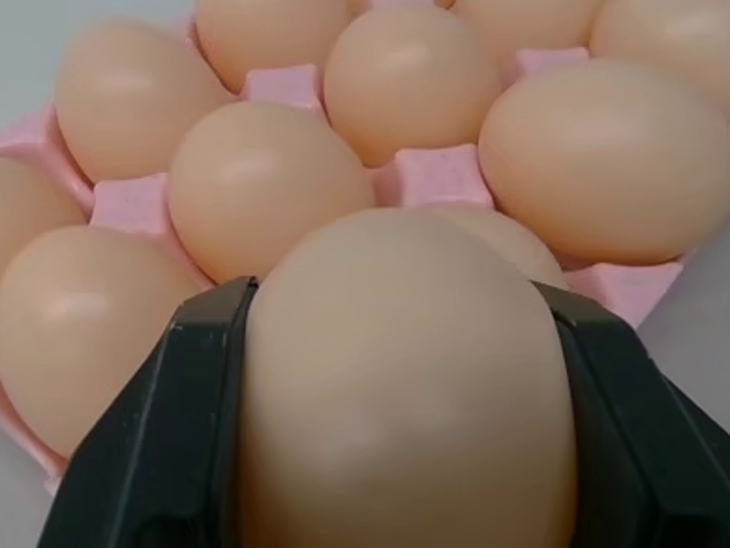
(1) Which one is closer to the lens, point <637, 406> or point <8, 331>, in this image? Reply in plain English.
Solution: Point <637, 406> is closer.
(2) If I'm looking through this camera, how far away is the eggs at pixel <605, 158>? Reply in plain English.
Solution: I'd say 13.9 cm.
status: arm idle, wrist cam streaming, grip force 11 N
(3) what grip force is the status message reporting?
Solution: 11 N
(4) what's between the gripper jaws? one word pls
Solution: Egg
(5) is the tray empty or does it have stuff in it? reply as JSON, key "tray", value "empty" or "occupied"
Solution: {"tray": "occupied"}
(6) Checking: how far is point <259, 419> from my camera right now? Reply in plain English.
Solution: About 7.3 cm.
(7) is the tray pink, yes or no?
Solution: Yes, it's pink
